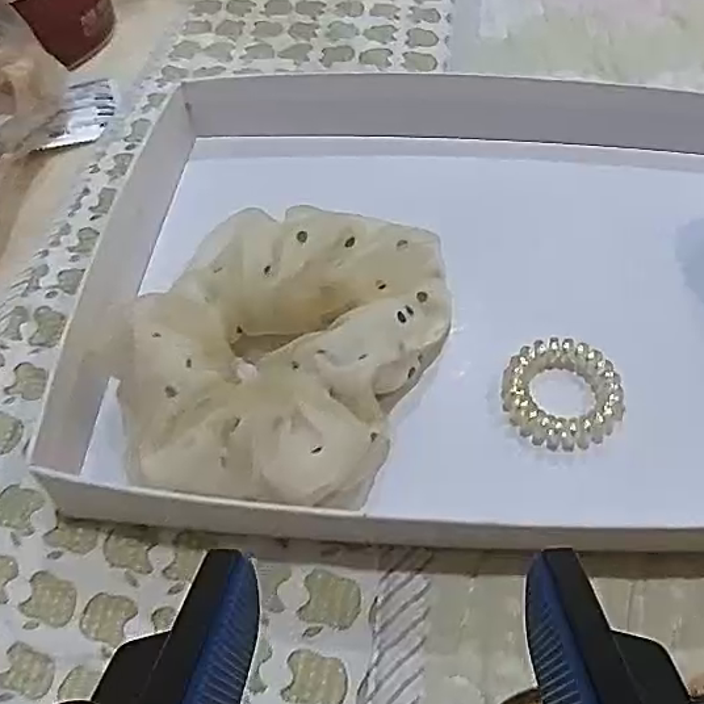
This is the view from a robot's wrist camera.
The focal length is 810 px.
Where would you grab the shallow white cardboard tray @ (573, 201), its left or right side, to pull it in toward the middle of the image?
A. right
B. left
B.
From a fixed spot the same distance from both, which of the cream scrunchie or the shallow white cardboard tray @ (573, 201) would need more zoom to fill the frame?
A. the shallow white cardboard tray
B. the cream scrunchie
B.
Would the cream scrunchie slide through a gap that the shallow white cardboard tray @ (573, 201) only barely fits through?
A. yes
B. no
A.
